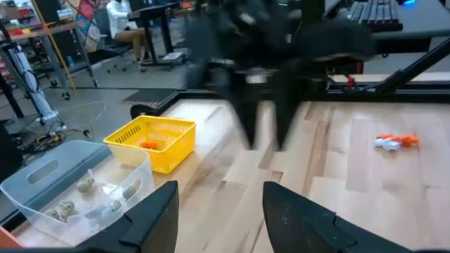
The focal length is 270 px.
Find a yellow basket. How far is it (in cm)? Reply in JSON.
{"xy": [166, 131], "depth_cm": 55.8}
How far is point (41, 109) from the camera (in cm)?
342.3
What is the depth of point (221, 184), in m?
0.426
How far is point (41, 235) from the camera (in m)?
0.396
